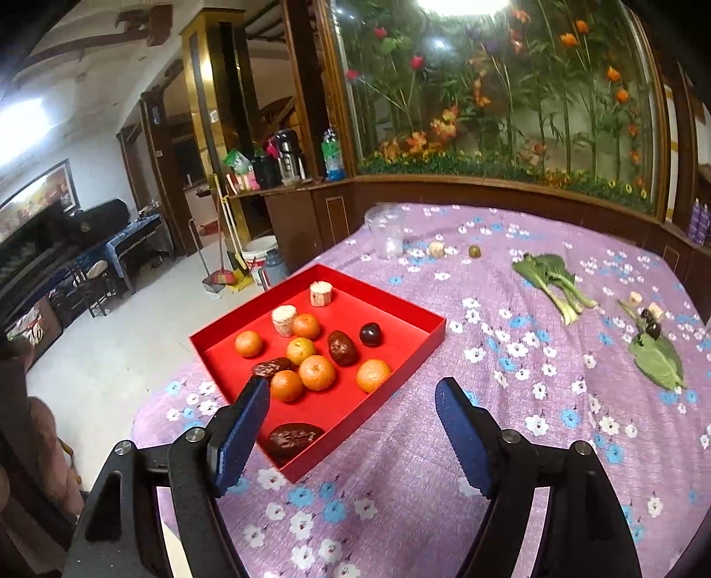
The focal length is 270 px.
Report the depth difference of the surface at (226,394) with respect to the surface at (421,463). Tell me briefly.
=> Close to 79 mm.
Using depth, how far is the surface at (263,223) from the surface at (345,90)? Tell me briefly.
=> About 1326 mm apart.
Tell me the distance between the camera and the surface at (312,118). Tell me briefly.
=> Approximately 1372 mm.
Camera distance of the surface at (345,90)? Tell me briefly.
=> Depth: 1190 mm.
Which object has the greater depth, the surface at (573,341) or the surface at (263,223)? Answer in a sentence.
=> That's the surface at (263,223).
